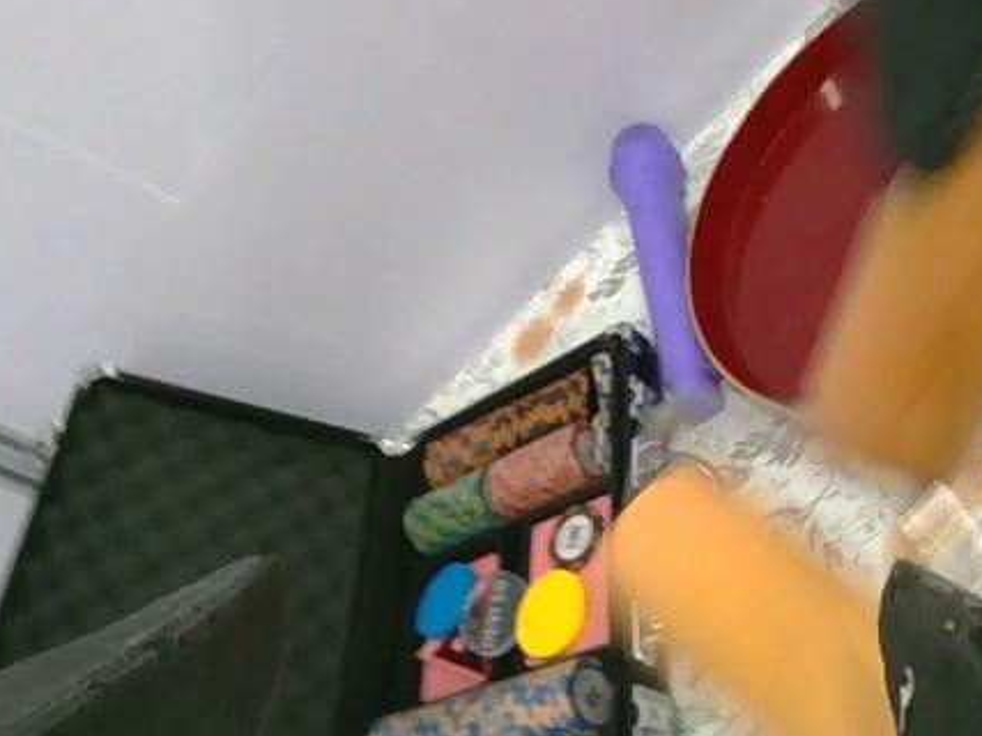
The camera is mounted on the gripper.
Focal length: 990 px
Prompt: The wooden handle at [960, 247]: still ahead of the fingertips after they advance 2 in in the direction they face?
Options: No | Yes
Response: No

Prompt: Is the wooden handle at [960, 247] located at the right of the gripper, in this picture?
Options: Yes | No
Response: Yes

